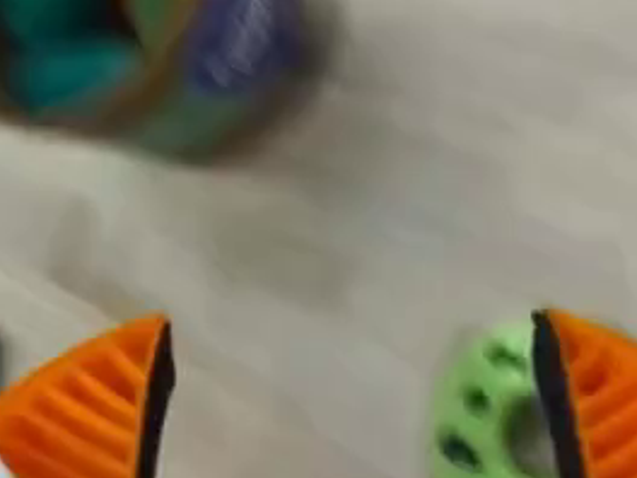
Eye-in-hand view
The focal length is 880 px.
nearest to cam (the point at x=54, y=230|the point at x=534, y=194) = point at x=534, y=194
real distance the point at x=54, y=230 to the point at x=186, y=63 (meters) = 0.156
range to the point at x=488, y=363 (meters) = 0.323
the point at x=488, y=363 to the point at x=218, y=442 dist (meters) = 0.133
the point at x=242, y=302 depth (meters) = 0.396
nearer item, the point at x=88, y=220 vs the point at x=186, y=63 = point at x=186, y=63
the point at x=88, y=220–the point at x=242, y=302 distance (meters) = 0.100
